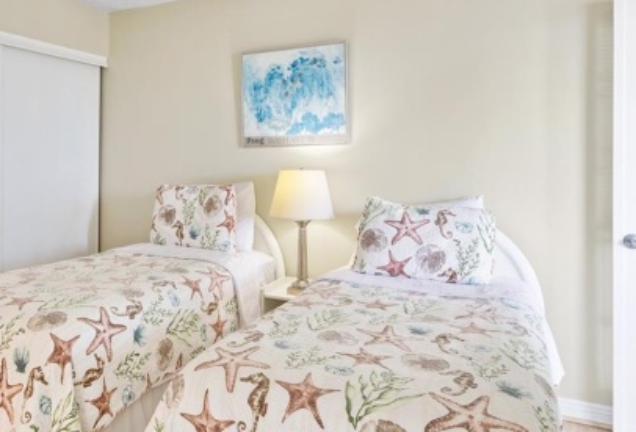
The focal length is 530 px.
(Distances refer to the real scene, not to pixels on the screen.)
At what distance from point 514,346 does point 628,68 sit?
69.1 inches

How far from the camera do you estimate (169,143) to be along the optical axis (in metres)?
3.77

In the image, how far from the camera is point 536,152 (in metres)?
3.08

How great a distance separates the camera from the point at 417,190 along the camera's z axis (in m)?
3.27

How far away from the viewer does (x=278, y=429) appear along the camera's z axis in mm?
1386

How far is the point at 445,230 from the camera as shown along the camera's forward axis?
267cm

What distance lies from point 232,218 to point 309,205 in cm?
51

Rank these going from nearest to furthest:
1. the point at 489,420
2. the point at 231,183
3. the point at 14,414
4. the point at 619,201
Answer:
the point at 489,420 < the point at 14,414 < the point at 619,201 < the point at 231,183

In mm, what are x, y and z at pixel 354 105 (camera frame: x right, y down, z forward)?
(194, -698, 3346)

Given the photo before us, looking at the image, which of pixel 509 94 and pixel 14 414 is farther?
pixel 509 94

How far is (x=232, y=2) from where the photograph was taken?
3543 millimetres

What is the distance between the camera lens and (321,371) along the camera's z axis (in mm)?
1498

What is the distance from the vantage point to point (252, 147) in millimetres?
3574

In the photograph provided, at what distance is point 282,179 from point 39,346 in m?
1.78

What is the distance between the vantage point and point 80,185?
374cm

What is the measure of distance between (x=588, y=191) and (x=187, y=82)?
2.53m

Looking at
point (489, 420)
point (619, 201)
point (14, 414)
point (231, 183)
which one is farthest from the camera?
point (231, 183)

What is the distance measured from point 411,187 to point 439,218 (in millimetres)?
597

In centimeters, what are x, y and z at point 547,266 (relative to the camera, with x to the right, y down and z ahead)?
(114, 25, 311)

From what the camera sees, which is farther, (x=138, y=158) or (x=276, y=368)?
(x=138, y=158)

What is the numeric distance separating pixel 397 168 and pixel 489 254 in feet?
2.72

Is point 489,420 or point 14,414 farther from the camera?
point 14,414

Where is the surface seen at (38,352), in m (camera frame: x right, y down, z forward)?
(-0.98, 0.48, 1.71)
